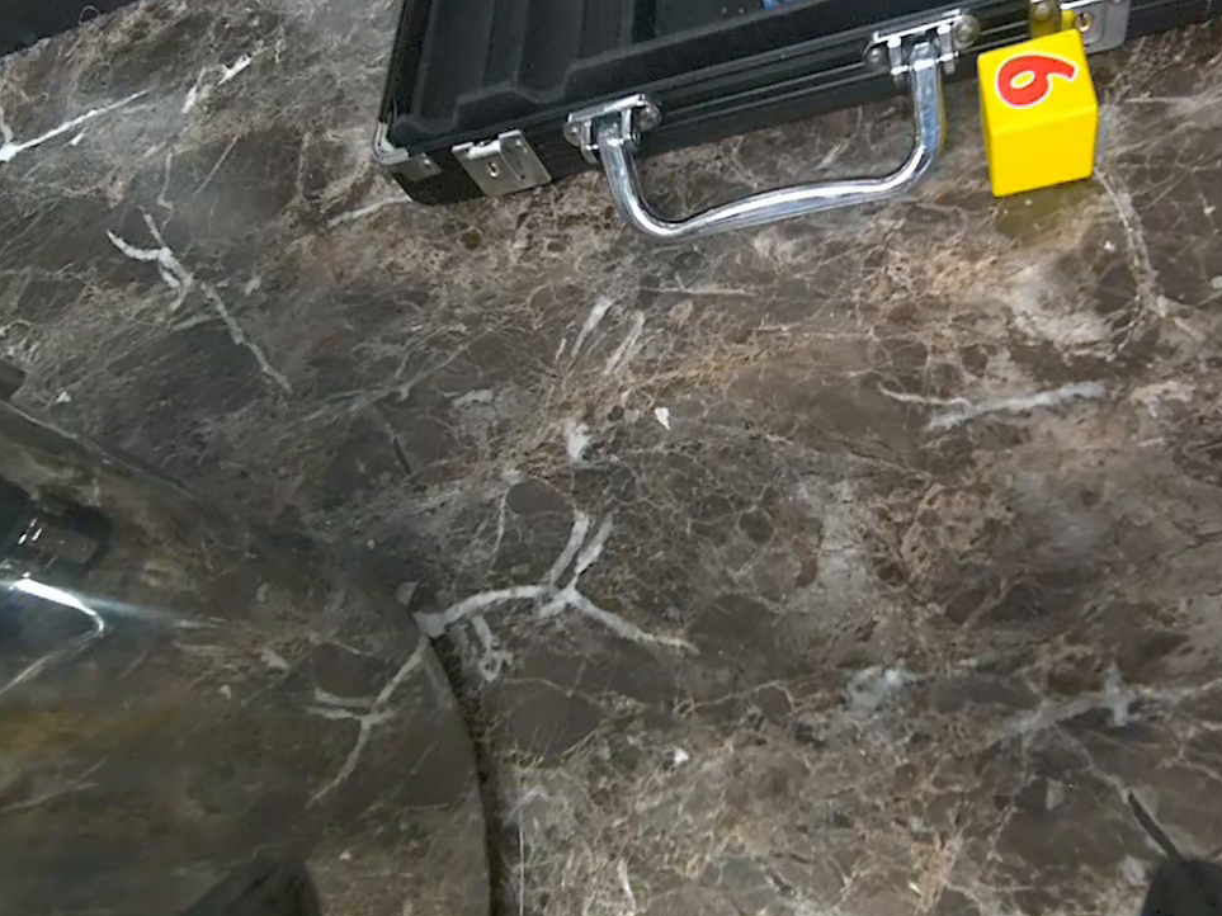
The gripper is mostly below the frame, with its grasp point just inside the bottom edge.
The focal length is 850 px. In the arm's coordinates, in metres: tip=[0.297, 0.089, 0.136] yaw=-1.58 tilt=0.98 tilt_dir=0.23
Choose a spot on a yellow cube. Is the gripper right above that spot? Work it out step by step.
Yellow cube: at (1037, 81)
Where the gripper would land: (896, 889)
Error right in the image ≈ 0.060 m
Error up in the image ≈ 0.181 m
Image right, in the arm's axes = (cos(yaw), sin(yaw)) = (cos(-1.58), sin(-1.58)) = (-0.009, -1.000)
Image up, in the arm's axes = (-sin(yaw), cos(yaw)) = (1.000, -0.009)
Move = error right · image right + error up · image up = 0.060 · (-0.009, -1.000) + 0.181 · (1.000, -0.009) = (0.180, -0.062) m
New position = tip + move = (0.297, 0.089) + (0.180, -0.062) = (0.477, 0.027) m
Length of the move = √(0.180² + (-0.062)²) = 0.190 m
Lined up (within 0.02 m)? 0.190 ≥ 0.02, so no
